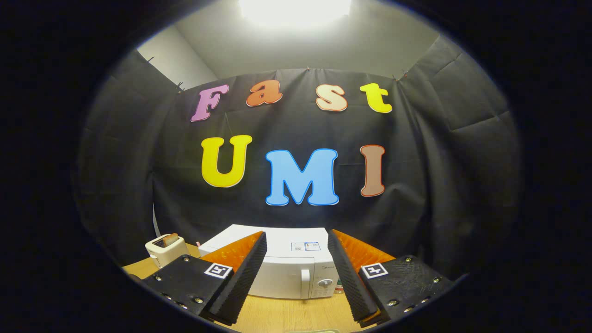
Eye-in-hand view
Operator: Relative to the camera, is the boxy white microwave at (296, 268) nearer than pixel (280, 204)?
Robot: yes
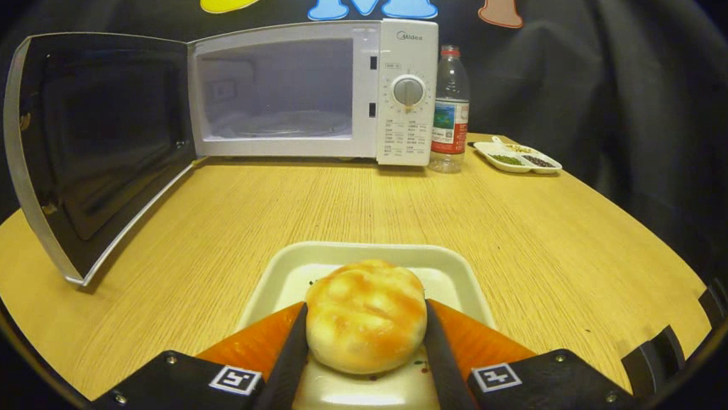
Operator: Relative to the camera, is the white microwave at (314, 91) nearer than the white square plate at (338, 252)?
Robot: no
